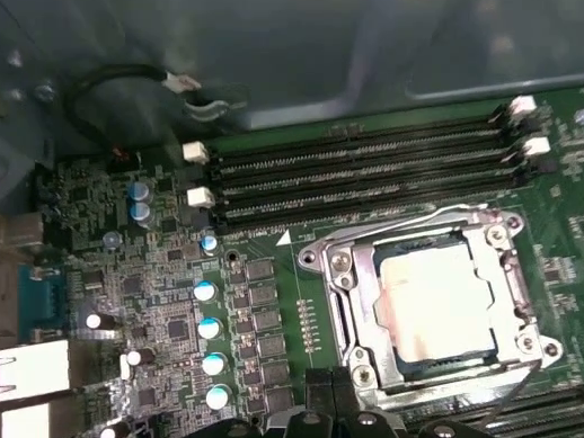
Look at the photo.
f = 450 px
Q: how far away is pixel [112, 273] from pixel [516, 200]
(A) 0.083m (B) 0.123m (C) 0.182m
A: (C)
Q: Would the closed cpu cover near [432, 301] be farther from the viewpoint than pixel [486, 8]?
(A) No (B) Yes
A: (B)
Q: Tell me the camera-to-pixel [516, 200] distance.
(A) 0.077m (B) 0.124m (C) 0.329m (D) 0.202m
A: (D)
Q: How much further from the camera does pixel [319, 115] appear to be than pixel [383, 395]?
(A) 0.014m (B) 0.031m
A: (B)
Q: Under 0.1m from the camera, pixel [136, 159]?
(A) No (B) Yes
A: (A)
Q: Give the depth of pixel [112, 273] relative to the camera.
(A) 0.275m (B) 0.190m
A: (B)
